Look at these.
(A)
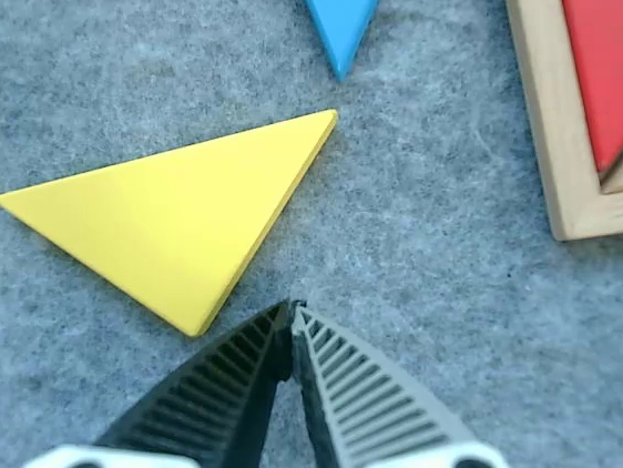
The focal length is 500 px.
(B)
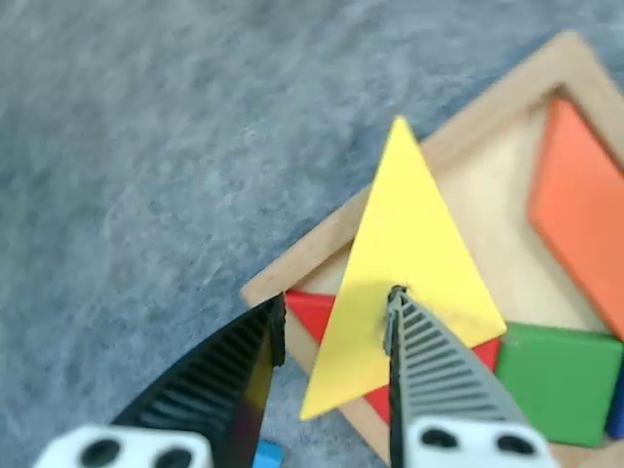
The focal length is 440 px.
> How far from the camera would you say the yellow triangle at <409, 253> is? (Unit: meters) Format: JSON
{"value_m": 0.126}
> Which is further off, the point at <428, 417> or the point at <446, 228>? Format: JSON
{"value": "point at <446, 228>"}
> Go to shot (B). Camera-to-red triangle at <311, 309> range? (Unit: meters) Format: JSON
{"value_m": 0.140}
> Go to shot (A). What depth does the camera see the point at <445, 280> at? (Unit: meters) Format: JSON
{"value_m": 0.125}
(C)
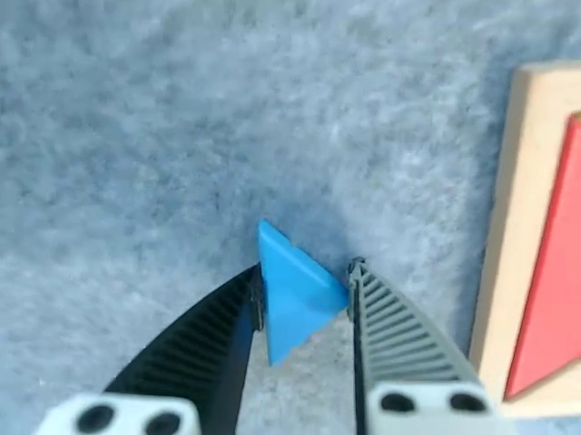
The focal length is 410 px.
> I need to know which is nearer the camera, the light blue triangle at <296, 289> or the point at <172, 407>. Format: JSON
{"value": "point at <172, 407>"}
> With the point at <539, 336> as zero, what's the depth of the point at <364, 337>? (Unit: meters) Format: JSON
{"value_m": -0.029}
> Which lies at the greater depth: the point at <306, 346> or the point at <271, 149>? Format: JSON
{"value": "point at <306, 346>"}
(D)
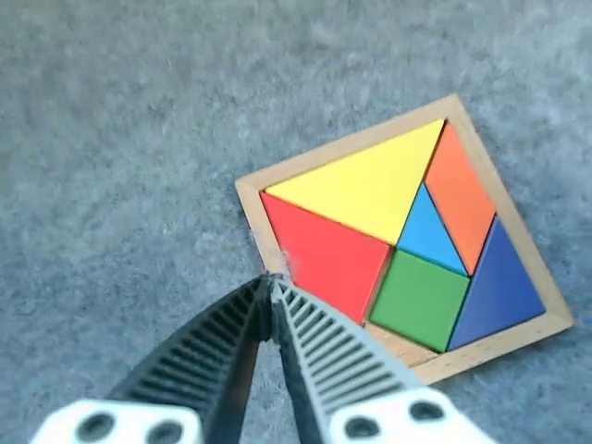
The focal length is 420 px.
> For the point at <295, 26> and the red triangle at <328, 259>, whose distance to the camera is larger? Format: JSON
{"value": "point at <295, 26>"}
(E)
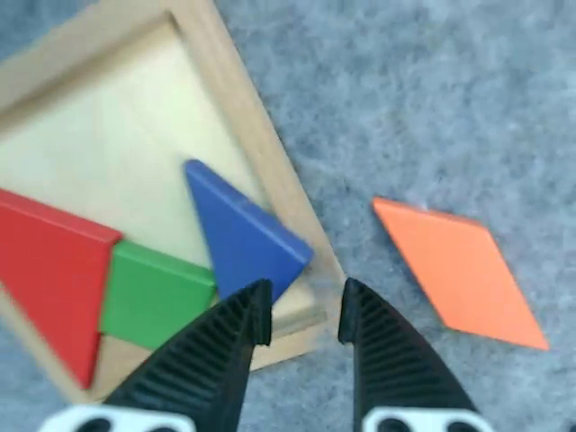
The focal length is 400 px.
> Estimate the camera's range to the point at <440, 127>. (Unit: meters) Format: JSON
{"value_m": 0.115}
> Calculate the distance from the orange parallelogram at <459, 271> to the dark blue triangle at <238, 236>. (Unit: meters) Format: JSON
{"value_m": 0.066}
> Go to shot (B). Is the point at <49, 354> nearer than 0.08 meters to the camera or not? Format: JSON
{"value": false}
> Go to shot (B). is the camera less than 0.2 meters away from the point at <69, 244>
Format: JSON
{"value": true}
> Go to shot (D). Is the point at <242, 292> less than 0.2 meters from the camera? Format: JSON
{"value": true}
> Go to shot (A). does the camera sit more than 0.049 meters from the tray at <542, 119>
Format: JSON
{"value": true}
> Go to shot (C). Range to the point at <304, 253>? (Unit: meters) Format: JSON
{"value_m": 0.115}
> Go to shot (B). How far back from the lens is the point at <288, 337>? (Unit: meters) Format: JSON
{"value_m": 0.144}
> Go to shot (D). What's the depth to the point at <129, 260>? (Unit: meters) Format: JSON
{"value_m": 0.212}
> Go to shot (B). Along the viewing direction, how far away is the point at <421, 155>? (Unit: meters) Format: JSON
{"value_m": 0.128}
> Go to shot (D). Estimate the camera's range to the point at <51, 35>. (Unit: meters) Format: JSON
{"value_m": 0.243}
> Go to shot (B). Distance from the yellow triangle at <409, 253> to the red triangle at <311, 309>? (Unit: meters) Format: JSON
{"value_m": 0.036}
